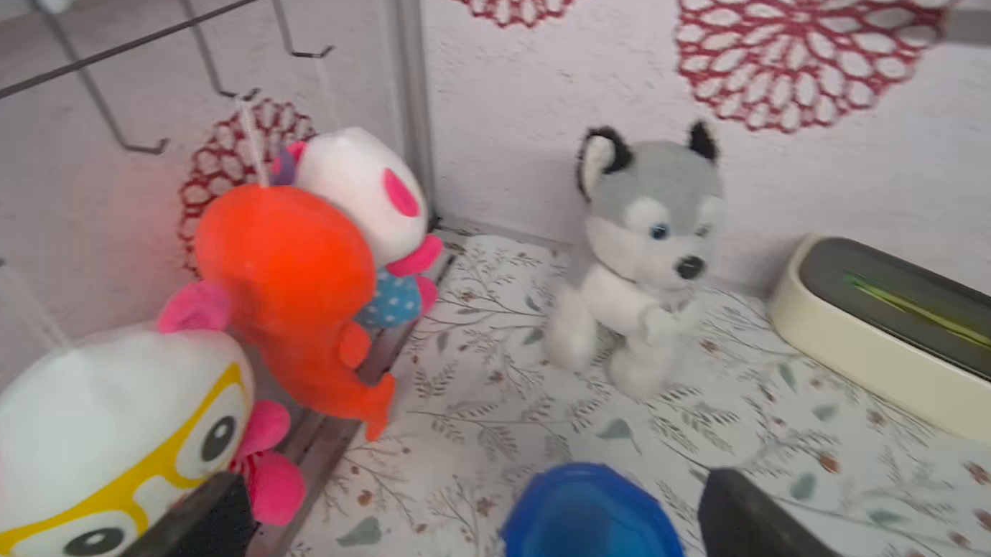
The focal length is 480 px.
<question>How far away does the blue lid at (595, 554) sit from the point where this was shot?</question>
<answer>223 mm</answer>
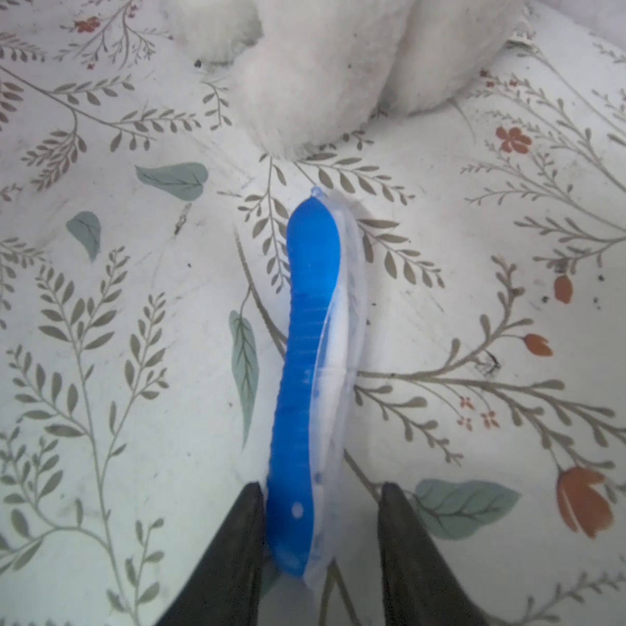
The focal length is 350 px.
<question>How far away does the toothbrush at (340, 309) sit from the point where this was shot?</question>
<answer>100 mm</answer>
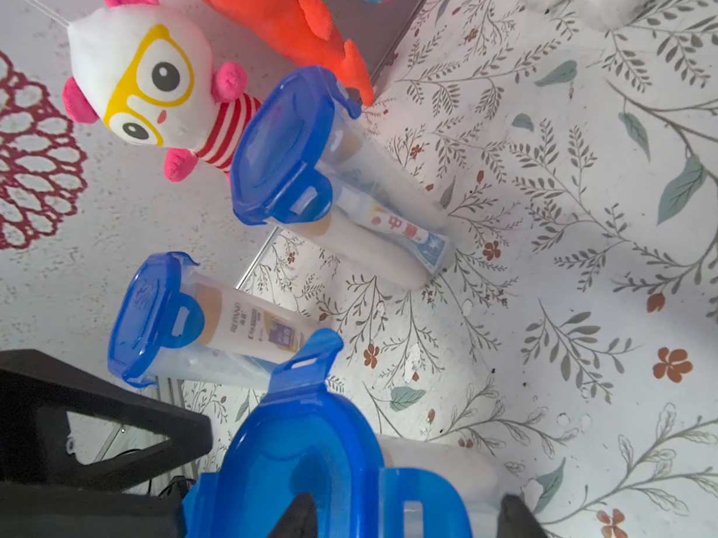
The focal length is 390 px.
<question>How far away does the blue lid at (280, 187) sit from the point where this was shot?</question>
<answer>198 mm</answer>
